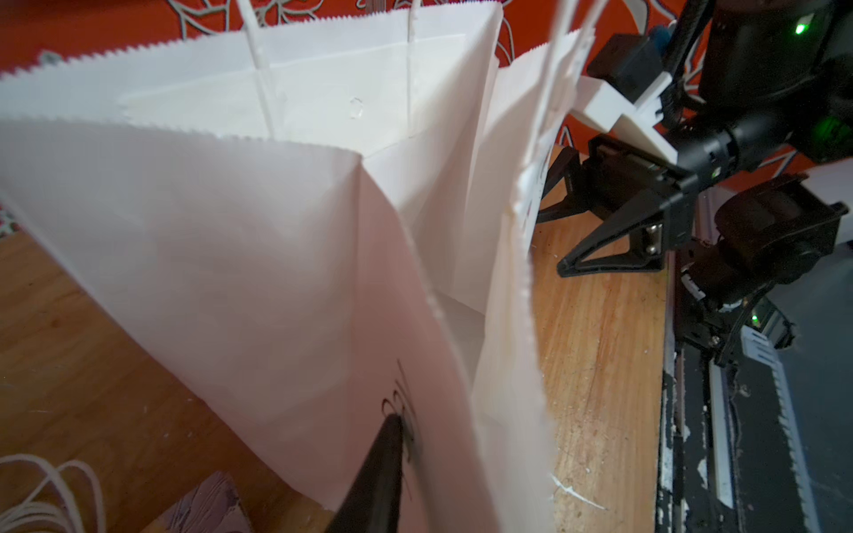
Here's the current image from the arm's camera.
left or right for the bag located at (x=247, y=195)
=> Left.
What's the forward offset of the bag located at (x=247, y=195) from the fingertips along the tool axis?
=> 1.1 centimetres.
